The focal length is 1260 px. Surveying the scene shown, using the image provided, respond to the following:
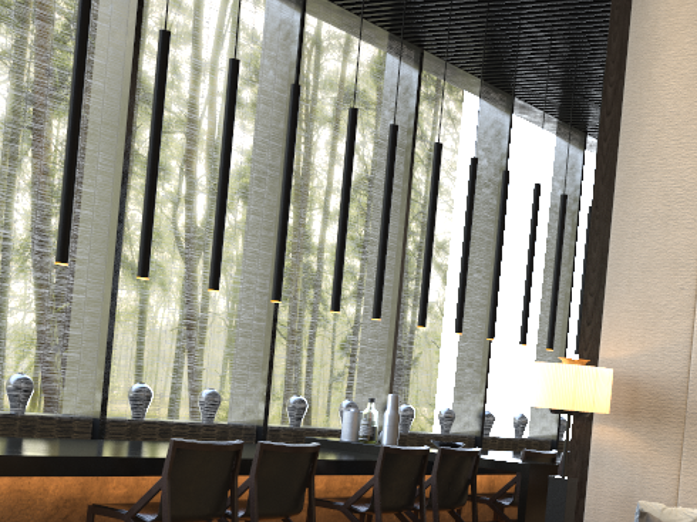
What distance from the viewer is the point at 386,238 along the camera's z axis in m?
8.23

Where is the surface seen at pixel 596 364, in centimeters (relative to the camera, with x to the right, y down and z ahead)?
(120, 50, 604)

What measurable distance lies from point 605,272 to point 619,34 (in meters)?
1.16

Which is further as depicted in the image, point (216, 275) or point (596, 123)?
point (596, 123)

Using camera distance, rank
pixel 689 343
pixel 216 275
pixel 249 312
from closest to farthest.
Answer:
1. pixel 689 343
2. pixel 216 275
3. pixel 249 312

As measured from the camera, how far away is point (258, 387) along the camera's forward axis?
30.0ft

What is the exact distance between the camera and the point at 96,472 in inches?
231

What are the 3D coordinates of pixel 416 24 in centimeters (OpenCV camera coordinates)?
(53, -179, 991)

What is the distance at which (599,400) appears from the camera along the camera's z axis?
5.61 m

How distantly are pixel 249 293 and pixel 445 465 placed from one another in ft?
8.23

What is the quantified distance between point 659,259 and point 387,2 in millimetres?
4156

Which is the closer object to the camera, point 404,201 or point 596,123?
point 404,201

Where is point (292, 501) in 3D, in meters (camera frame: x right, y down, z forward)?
(-0.29, 1.21, 6.36)

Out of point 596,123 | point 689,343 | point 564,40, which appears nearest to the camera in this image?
point 689,343

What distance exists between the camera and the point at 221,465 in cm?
589

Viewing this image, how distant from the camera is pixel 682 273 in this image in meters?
5.83

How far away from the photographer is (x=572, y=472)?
19.7 feet

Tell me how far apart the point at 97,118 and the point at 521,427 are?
5889mm

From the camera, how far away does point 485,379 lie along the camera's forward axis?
37.7 feet

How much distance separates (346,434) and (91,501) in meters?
2.57

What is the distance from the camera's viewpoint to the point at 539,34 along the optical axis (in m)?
9.83

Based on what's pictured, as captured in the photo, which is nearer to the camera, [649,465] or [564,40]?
[649,465]

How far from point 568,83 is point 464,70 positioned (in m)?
0.91
